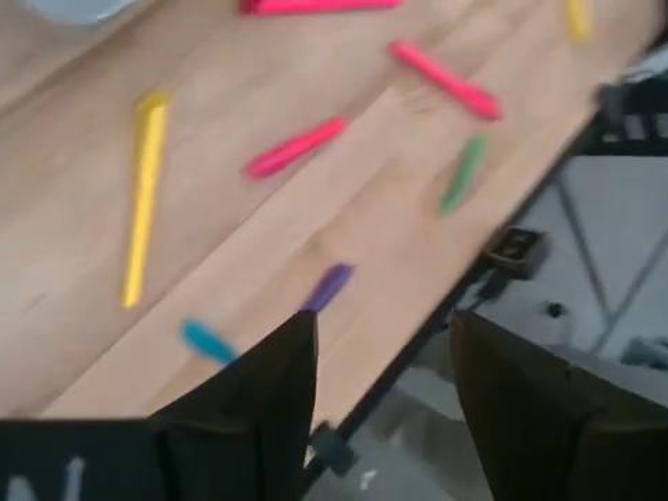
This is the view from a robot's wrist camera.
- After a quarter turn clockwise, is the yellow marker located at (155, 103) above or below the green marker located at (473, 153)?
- Above
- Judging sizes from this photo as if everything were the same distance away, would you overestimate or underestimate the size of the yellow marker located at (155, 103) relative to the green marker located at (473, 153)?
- Overestimate
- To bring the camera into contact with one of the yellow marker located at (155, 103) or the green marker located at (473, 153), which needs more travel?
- The green marker
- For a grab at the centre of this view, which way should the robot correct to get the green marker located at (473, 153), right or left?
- Right
